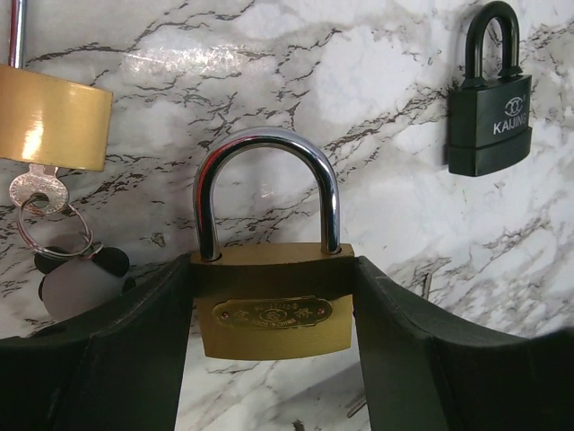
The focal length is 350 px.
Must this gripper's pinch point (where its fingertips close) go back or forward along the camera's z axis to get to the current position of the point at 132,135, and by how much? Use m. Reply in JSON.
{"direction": "back", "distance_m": 0.023}

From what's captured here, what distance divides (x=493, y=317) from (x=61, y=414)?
1.178ft

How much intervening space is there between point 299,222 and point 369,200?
4.7 centimetres

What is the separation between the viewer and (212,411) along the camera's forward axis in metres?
0.187

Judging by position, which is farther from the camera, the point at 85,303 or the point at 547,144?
the point at 547,144

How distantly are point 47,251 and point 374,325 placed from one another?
0.350ft

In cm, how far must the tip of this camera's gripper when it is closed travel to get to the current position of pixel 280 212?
3.0

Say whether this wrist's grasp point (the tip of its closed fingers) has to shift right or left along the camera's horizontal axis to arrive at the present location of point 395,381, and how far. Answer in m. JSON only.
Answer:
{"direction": "right", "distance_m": 0.032}

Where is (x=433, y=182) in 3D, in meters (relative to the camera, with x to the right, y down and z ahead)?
(0.091, -0.023, 0.221)

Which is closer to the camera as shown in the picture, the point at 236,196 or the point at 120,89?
the point at 120,89

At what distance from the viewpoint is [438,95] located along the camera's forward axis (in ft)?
0.652

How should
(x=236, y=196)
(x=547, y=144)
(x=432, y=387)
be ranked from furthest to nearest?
(x=547, y=144) > (x=236, y=196) > (x=432, y=387)

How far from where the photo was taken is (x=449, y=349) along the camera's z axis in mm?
56

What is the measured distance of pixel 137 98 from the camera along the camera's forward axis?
124 mm

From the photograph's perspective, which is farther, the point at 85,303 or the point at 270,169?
the point at 270,169

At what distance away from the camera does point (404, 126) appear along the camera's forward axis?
19.3cm

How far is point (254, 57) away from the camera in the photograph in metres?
0.140

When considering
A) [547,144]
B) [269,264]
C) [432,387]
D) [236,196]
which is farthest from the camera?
[547,144]

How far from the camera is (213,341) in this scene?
0.151 m

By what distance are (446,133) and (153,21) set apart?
17.0 cm

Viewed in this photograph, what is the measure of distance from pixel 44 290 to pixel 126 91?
7.2cm

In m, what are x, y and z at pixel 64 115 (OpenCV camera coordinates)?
(-0.067, -0.031, 0.104)

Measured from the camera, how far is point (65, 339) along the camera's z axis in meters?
0.063

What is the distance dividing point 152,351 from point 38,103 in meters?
0.077

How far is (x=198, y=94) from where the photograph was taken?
0.438 feet

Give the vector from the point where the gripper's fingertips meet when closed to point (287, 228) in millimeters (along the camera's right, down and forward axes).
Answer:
(5, -14, 26)

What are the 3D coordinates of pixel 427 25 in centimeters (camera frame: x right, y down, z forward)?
(7.1, -10.0, 17.9)
